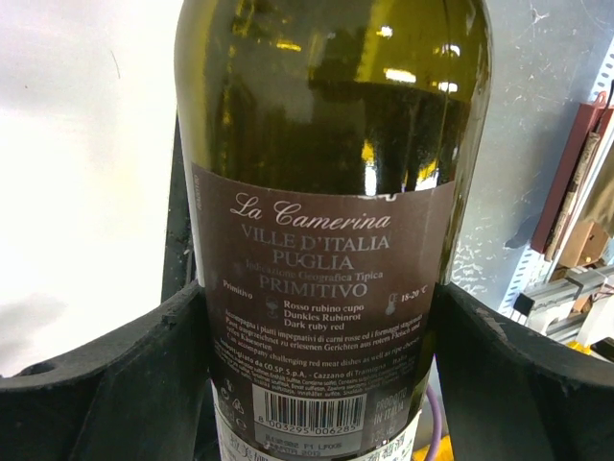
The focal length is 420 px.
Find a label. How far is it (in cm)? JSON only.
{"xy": [320, 261], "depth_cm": 8.7}
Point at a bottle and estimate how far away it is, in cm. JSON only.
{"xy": [332, 88], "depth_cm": 7.6}
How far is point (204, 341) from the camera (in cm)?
11.4
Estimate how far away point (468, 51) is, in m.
0.085
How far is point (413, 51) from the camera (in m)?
0.077
